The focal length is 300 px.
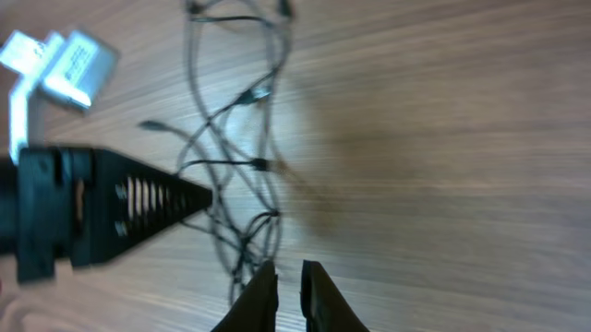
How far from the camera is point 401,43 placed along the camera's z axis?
271mm

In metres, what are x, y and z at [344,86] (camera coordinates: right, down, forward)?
(0.051, -0.078, 0.293)

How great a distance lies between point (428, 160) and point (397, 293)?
0.12 meters

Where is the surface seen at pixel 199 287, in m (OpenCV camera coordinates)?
(-0.117, 0.153, 0.373)

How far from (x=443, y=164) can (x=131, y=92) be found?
1.366ft

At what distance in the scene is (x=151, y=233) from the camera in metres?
0.19

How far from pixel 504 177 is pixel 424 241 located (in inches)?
3.23

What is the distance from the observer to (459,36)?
25.0 cm

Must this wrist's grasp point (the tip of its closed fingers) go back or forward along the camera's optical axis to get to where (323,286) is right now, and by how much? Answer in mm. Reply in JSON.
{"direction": "back", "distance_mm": 21}

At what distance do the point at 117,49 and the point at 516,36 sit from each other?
492 mm

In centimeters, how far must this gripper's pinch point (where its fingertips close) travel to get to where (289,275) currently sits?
23.8

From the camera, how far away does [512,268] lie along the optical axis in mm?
234

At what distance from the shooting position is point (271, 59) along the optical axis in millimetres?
330

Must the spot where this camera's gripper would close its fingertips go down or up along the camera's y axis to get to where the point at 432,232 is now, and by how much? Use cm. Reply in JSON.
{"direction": "down", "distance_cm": 2.4}

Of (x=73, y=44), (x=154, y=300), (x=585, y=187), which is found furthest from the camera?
(x=154, y=300)

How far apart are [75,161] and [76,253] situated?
4.9 centimetres

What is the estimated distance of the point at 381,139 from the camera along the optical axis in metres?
0.28

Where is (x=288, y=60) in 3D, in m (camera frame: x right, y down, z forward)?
(-0.004, -0.113, 0.321)

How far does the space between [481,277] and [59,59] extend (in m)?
0.33

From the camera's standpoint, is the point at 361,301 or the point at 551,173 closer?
the point at 551,173

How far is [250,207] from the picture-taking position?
340mm

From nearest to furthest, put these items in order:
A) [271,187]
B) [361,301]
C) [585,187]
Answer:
[585,187] < [361,301] < [271,187]

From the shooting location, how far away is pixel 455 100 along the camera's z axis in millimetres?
252

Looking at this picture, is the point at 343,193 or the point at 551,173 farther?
the point at 343,193

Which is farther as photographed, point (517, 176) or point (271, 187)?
point (271, 187)

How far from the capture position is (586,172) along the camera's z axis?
8.46 inches

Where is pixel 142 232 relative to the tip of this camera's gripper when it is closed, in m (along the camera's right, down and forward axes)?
(-0.092, 0.007, 0.089)
